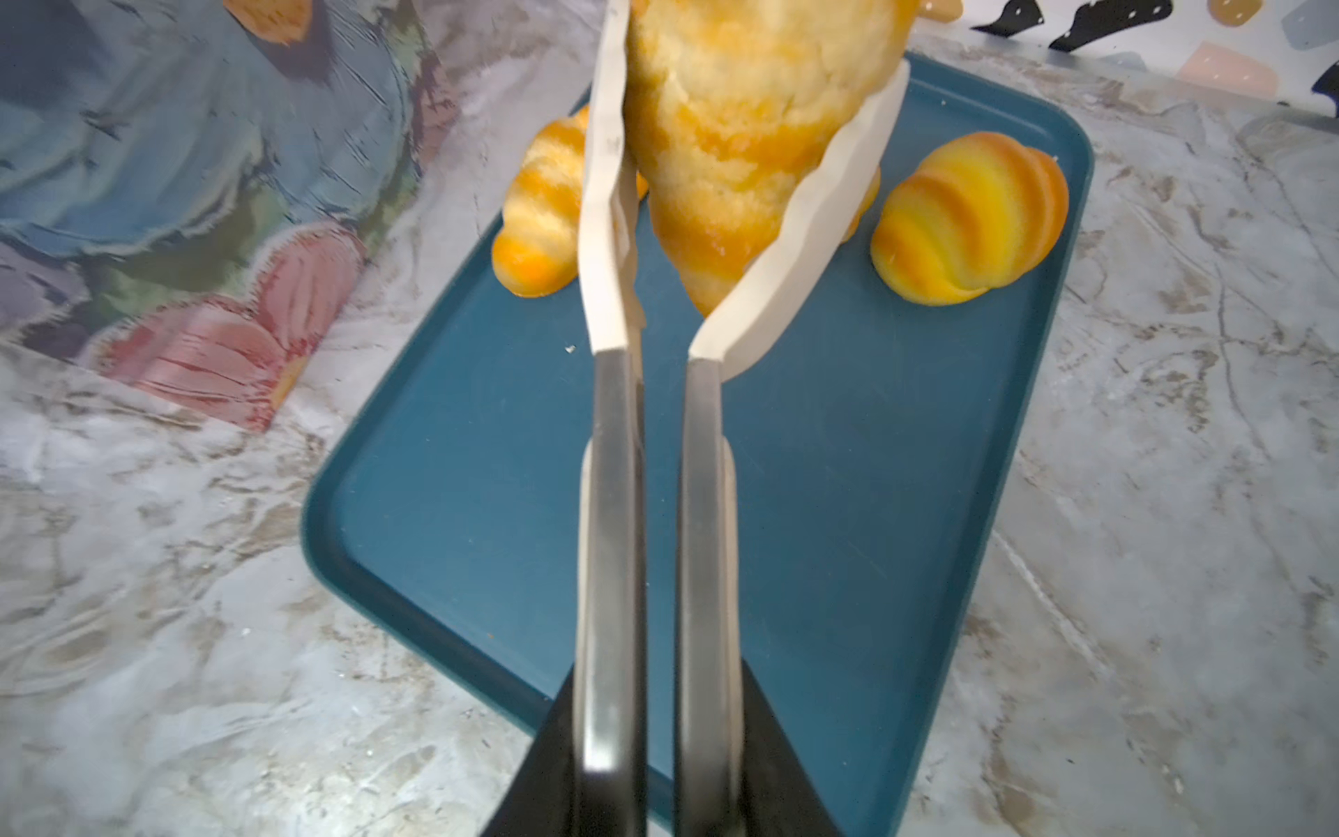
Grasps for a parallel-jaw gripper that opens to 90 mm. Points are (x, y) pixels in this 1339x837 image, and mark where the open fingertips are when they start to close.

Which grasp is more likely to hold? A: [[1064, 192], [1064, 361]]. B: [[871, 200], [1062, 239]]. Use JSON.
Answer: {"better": "B", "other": "slips"}

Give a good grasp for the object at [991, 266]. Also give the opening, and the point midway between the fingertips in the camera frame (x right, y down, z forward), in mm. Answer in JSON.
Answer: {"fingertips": [[871, 199], [1059, 266]], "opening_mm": 89, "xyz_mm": [145, -82, 224]}

